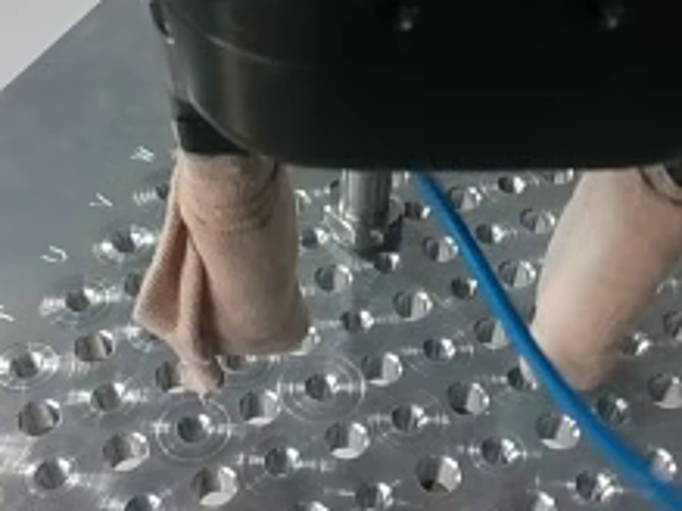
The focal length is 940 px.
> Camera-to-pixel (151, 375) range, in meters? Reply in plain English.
From where the picture was taken, pixel (151, 375) is about 0.207 meters away.
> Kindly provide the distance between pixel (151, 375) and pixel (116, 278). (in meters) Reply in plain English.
A string stretched from pixel (151, 375) to pixel (116, 278) would measure 0.030 meters.
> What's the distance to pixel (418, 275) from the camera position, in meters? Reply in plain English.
Relative to the camera, pixel (418, 275) sits at a depth of 0.229 meters.
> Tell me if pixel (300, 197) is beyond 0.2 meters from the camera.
yes
